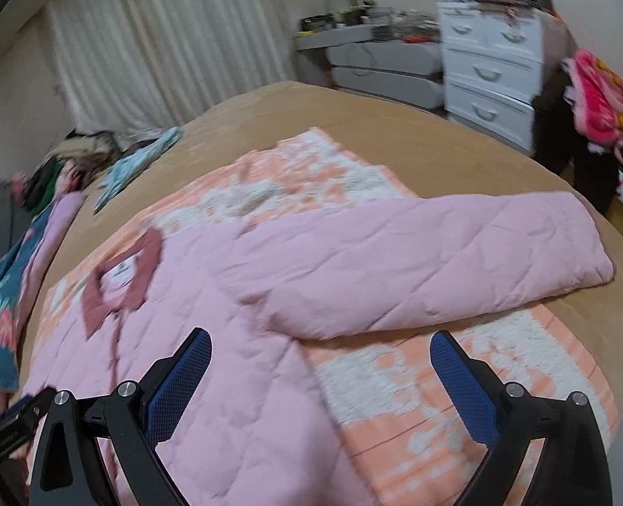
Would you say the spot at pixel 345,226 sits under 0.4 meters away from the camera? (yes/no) Yes.
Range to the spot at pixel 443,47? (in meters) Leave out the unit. 0.896
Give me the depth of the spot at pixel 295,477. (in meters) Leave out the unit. 0.145
